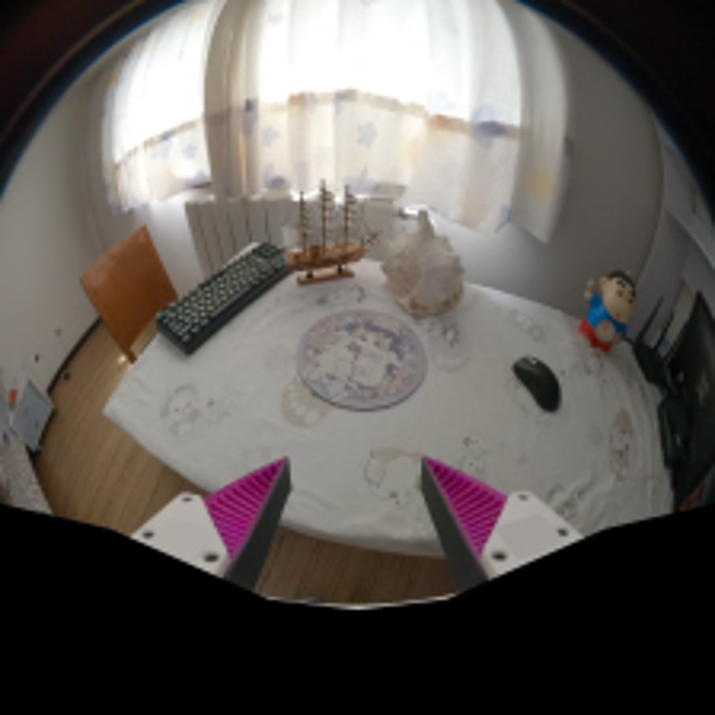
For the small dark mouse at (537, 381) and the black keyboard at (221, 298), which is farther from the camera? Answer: the black keyboard
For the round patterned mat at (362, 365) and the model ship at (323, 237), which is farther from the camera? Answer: the model ship
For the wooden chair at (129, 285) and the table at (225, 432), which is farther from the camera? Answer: the wooden chair
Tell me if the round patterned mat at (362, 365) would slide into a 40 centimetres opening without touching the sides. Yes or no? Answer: yes
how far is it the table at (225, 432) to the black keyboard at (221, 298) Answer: 0.282 metres
